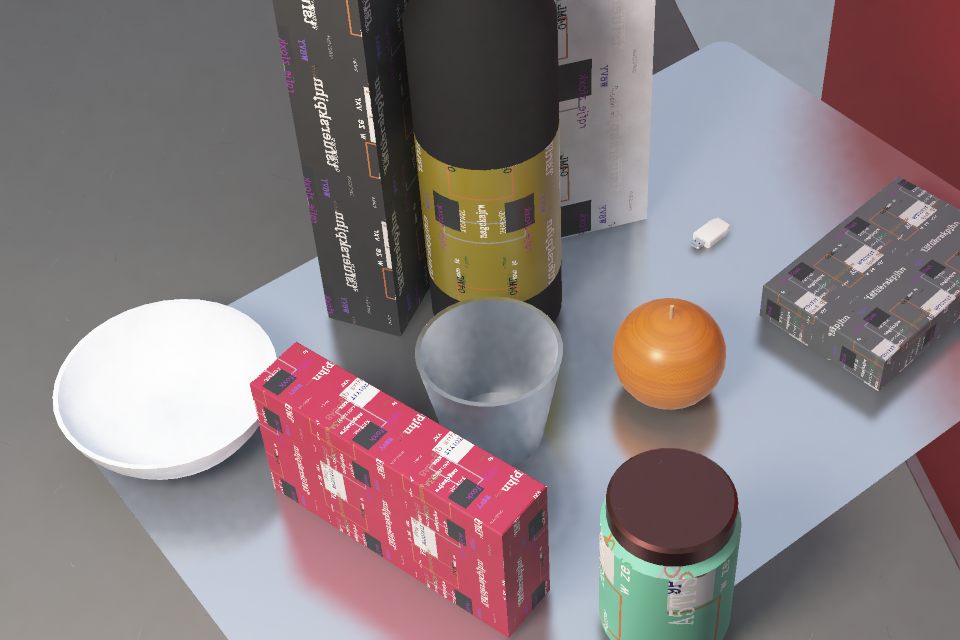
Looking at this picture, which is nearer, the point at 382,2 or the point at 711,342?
the point at 382,2

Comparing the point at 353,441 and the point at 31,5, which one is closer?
the point at 353,441

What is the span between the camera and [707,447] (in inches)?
37.14

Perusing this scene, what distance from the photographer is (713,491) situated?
785mm

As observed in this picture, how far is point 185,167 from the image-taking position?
3.772 ft

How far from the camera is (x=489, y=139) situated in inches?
34.60

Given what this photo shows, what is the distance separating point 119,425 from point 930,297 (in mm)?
521

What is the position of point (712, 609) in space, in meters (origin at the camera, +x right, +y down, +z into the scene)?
(0.122, 0.152, 0.805)

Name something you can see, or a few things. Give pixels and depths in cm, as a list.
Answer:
- plug (710, 233): 106.3 cm
- box (874, 284): 99.0 cm

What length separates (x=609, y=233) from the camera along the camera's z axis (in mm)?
1078

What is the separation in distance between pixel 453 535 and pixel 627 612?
10.0 cm

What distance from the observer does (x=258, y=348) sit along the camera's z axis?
97.0cm

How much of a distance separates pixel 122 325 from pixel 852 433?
0.46 metres

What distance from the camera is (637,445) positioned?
0.95 meters

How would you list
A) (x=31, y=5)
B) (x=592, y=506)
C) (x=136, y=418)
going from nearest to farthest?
(x=592, y=506)
(x=136, y=418)
(x=31, y=5)

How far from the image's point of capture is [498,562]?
2.648ft

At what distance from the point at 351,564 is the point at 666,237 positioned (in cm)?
33.6

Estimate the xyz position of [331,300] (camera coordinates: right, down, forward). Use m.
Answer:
(-0.098, -0.013, 1.020)
